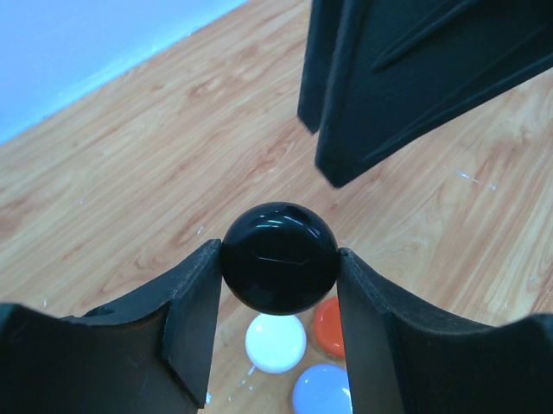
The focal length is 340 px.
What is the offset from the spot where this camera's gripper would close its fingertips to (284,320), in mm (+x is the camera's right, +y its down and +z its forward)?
(3, 72, 125)

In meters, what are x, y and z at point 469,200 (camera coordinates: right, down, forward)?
(0.192, -0.010, 0.342)

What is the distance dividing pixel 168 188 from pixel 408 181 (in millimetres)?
273

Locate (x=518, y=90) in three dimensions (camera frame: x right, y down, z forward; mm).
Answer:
(305, -155, 430)

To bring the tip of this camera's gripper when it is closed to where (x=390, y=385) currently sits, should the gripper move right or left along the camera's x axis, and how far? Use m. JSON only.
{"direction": "right", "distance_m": 0.025}

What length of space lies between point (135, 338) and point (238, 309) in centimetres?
25.2

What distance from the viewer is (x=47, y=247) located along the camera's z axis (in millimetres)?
369

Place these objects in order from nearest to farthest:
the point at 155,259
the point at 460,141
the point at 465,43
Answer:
the point at 465,43 < the point at 155,259 < the point at 460,141

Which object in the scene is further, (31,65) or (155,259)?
(31,65)

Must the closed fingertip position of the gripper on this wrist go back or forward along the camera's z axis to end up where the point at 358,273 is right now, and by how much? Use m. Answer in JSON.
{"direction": "back", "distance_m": 0.040}

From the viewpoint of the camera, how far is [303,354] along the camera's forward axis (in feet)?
0.897

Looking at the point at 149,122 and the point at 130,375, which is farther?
the point at 149,122

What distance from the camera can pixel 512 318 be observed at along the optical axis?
27.2cm

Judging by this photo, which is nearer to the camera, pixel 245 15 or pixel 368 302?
pixel 368 302

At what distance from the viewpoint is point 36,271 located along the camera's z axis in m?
0.352

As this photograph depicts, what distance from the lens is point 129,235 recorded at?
0.366 meters

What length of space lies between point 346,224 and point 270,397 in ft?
0.561

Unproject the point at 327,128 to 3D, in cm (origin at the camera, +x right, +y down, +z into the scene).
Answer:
(1.3, -2.3, 9.6)

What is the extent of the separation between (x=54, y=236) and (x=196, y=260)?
34.2 centimetres

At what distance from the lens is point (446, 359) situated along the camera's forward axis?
0.049 metres

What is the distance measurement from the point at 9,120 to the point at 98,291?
364 millimetres

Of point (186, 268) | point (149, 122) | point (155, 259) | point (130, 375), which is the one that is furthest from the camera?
point (149, 122)

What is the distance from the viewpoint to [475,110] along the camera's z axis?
0.416 meters

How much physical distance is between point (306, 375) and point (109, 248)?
0.799 ft

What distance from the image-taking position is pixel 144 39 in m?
0.591

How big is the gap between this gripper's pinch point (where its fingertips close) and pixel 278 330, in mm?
144

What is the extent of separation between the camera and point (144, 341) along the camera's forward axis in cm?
6.5
